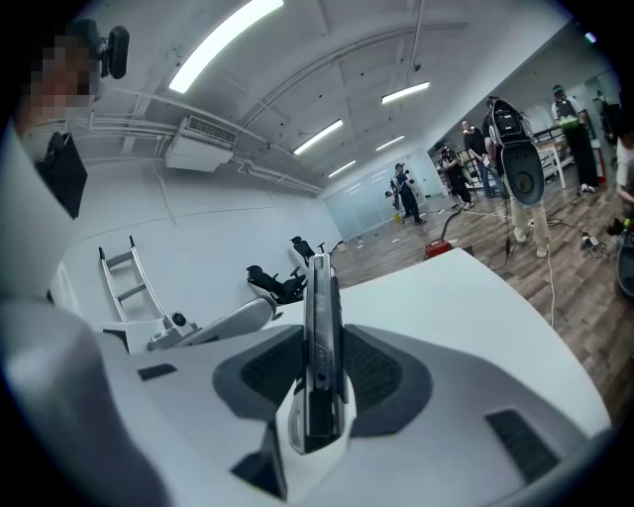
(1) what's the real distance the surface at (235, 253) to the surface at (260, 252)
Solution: 0.55 m.
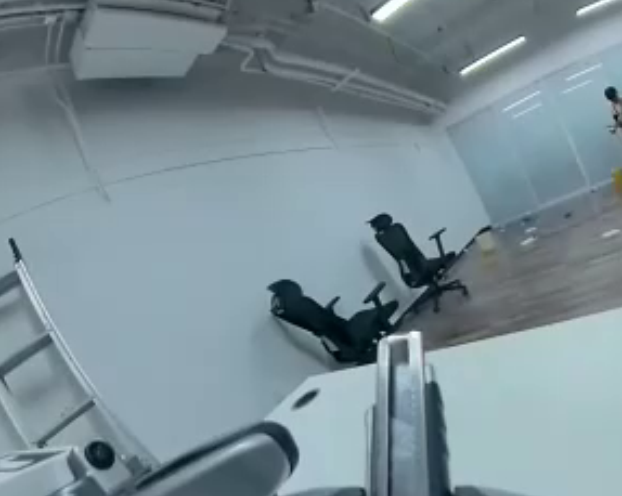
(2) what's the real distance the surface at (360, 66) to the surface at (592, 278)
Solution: 4.14 m.
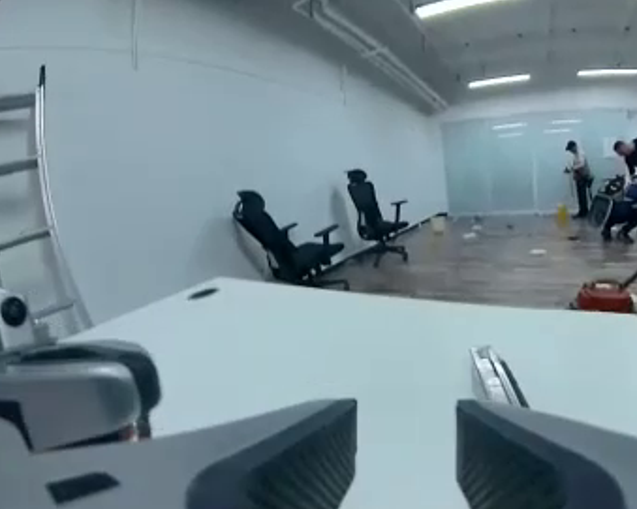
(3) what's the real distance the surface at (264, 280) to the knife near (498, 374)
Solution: 2.53 m.
